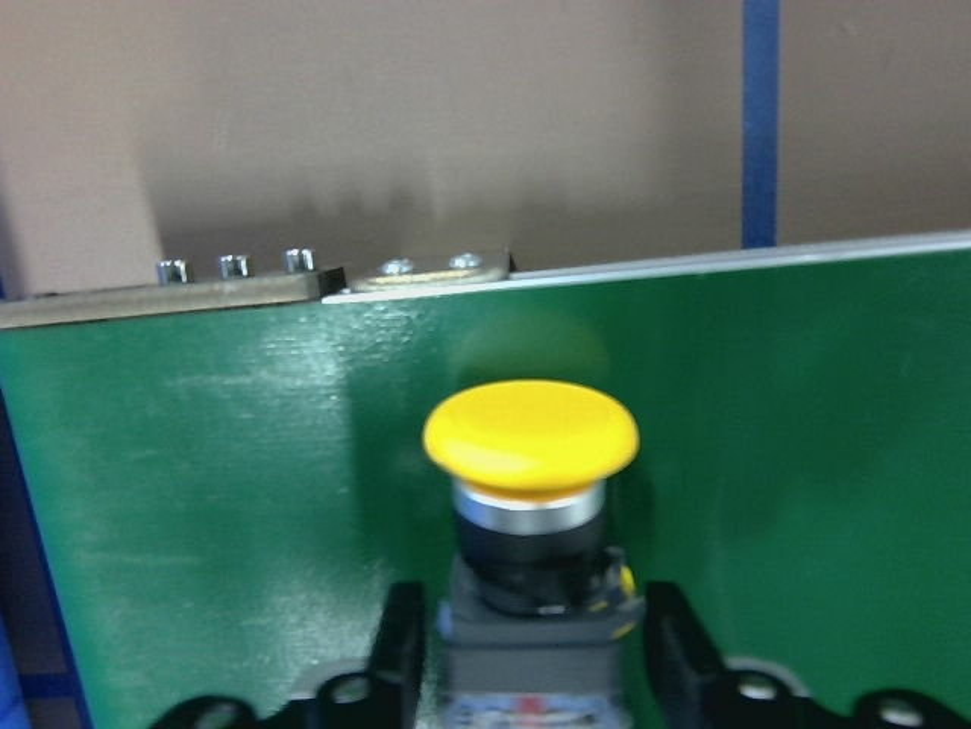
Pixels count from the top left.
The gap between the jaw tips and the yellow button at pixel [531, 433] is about 5.5 centimetres.
